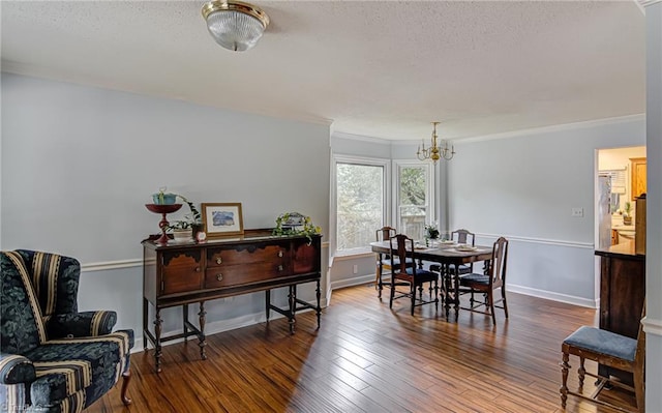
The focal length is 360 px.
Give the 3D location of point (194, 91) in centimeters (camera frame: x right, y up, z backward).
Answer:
(-126, 107, -337)

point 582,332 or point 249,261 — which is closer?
point 582,332

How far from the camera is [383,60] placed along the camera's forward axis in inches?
102

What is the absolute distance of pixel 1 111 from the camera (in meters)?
2.73

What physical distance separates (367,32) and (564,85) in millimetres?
2042

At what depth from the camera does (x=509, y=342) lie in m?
3.53

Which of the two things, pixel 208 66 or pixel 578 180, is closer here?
pixel 208 66

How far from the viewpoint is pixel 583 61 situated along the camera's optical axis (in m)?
2.58

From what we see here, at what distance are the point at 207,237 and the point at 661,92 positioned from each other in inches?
135

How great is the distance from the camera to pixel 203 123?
370cm

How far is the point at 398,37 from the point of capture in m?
2.21

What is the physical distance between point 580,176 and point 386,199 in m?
2.80

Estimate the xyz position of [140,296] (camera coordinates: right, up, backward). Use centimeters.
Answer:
(-177, -83, -336)

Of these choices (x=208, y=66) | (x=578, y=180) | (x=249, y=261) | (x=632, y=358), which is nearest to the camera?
(x=632, y=358)

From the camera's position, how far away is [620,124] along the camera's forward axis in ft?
14.7

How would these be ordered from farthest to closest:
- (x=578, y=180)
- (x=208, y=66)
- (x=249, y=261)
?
1. (x=578, y=180)
2. (x=249, y=261)
3. (x=208, y=66)

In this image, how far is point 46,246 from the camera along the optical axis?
2.90 metres

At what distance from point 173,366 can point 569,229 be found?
16.4 feet

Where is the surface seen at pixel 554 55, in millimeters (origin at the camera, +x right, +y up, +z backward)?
(1524, 1028, -2471)

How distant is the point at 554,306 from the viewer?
4.68 metres

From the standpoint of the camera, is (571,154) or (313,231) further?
(571,154)

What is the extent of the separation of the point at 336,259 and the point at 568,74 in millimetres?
3800

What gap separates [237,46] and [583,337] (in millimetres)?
2915
